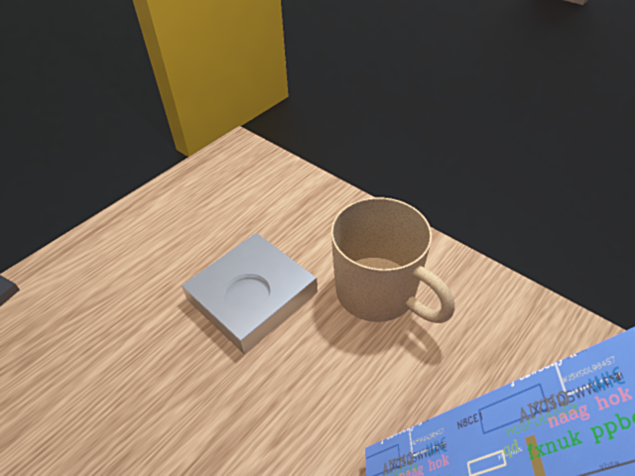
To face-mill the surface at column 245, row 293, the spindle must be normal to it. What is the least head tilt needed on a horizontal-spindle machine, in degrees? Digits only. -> 90
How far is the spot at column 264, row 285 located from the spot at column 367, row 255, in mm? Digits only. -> 100
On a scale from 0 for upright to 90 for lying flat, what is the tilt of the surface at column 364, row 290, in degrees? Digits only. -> 3
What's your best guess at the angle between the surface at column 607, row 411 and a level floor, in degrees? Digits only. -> 53
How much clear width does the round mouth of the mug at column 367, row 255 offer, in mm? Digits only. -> 75
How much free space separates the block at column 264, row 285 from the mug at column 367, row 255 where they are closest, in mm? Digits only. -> 15
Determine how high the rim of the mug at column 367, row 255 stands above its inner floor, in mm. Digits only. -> 71
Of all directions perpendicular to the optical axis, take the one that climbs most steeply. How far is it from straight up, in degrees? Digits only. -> 47
